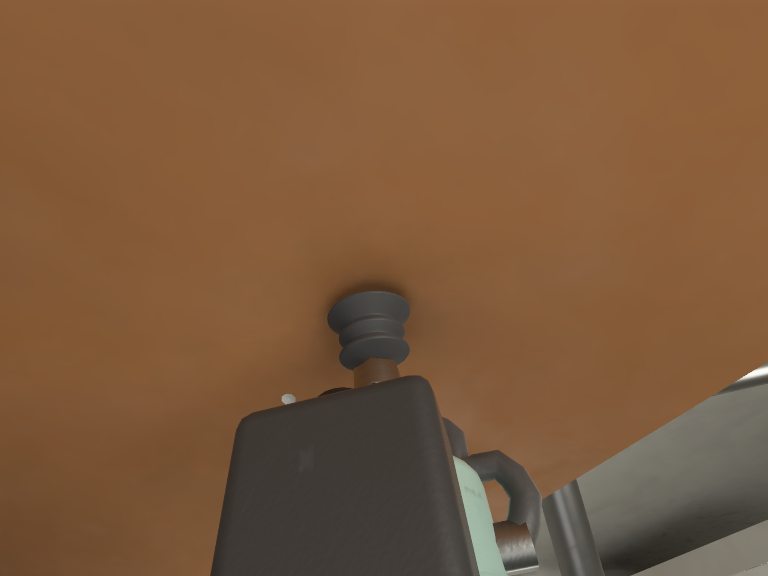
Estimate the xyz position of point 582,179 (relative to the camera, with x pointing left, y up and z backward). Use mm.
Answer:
(-50, 27, -109)

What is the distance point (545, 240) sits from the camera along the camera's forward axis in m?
0.121

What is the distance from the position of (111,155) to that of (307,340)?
0.072 meters

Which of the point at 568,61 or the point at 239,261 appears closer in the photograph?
the point at 568,61

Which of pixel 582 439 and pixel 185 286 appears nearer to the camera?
pixel 185 286

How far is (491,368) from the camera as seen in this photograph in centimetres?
15.8

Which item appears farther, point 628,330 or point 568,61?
point 628,330

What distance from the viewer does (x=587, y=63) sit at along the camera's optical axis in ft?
0.299

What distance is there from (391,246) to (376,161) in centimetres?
2.5

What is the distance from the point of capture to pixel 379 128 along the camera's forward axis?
96 mm

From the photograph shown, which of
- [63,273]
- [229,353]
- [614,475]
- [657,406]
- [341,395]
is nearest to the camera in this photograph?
[341,395]

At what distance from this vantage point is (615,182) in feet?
0.364

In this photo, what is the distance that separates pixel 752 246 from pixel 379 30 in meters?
0.126

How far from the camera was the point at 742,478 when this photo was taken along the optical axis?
220.1cm

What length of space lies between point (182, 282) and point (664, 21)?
0.416 ft

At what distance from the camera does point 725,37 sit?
9.0 cm

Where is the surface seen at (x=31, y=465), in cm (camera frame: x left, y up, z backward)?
(13.8, -7.0, -17.0)

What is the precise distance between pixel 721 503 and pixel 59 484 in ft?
10.504

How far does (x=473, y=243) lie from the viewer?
0.392 ft

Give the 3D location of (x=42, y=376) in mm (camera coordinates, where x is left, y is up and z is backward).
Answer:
(108, -28, -138)

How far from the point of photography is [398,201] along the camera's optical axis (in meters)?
0.108

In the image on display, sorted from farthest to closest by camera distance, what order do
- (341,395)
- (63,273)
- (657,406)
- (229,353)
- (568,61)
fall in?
1. (657,406)
2. (229,353)
3. (63,273)
4. (568,61)
5. (341,395)

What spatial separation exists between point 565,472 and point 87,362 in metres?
0.216
